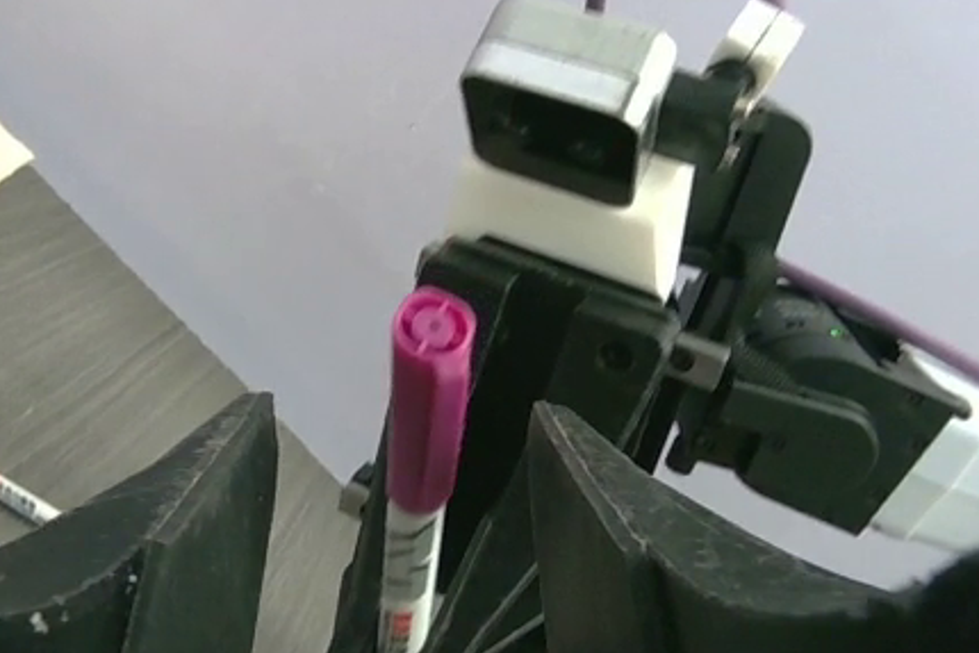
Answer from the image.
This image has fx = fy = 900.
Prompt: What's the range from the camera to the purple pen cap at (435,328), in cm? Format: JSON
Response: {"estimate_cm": 13.2}

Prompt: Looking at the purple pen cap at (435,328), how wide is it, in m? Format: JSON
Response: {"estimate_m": 0.011}

